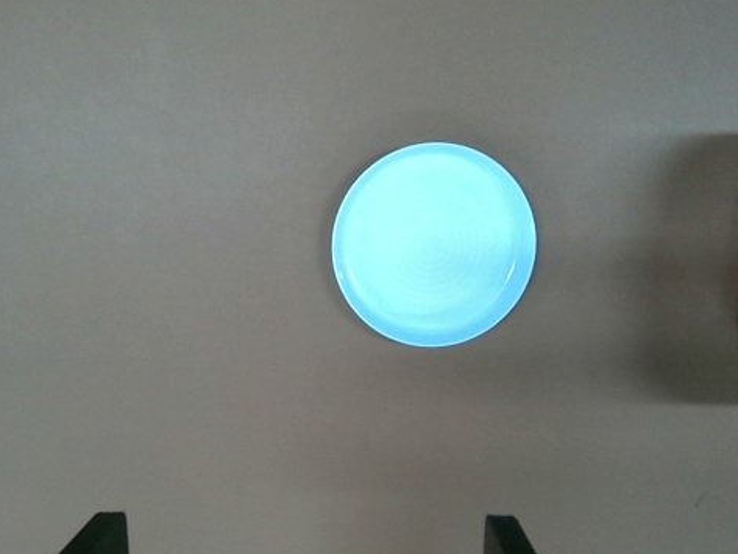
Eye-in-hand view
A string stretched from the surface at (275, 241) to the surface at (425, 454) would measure 10 inches.
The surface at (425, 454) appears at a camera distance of 24 inches.
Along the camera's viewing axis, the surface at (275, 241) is 22 inches out.
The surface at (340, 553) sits 24 inches from the camera.
